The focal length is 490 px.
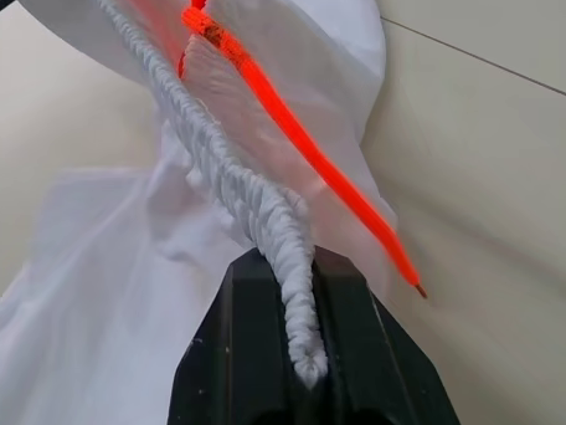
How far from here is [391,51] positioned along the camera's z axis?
0.911 feet

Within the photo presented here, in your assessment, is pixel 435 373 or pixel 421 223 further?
pixel 421 223

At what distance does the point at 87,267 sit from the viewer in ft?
0.797

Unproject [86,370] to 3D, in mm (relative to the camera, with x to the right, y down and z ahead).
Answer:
(-90, 73, 215)

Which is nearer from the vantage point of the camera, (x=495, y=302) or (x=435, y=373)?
(x=435, y=373)

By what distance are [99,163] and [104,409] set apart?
0.156 metres

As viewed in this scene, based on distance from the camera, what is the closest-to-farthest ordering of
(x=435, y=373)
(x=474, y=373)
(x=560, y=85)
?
1. (x=435, y=373)
2. (x=474, y=373)
3. (x=560, y=85)

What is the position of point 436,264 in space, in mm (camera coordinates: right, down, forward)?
(58, 20, 192)

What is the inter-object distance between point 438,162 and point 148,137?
0.568 ft

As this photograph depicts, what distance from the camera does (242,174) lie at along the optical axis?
81 mm

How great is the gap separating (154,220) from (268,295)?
185 mm

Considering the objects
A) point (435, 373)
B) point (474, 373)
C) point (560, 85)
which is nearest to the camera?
point (435, 373)

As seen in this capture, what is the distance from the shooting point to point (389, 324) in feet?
0.218

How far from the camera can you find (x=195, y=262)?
208mm

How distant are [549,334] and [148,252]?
16.8 cm

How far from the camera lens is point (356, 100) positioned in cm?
23.7

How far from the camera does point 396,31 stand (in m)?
0.287

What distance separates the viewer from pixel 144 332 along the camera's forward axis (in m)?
0.216

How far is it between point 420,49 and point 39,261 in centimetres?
24.1

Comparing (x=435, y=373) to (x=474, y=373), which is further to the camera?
(x=474, y=373)

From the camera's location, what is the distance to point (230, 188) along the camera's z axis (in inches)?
3.27

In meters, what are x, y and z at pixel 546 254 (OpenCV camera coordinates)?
(0.094, 0.015, 0.183)

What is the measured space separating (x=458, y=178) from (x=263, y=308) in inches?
6.64
